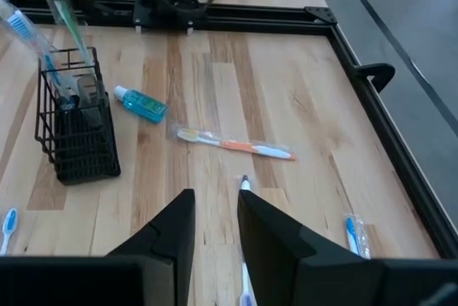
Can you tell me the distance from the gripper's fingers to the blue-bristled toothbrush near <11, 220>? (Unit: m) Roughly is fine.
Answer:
0.32m
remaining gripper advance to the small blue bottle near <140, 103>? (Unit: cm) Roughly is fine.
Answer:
34cm
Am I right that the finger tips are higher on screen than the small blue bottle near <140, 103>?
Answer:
no
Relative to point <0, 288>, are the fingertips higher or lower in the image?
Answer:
higher
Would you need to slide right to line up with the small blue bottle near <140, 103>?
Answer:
no
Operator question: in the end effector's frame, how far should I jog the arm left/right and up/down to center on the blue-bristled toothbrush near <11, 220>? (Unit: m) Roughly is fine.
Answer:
left: 0.23m; down: 0.14m
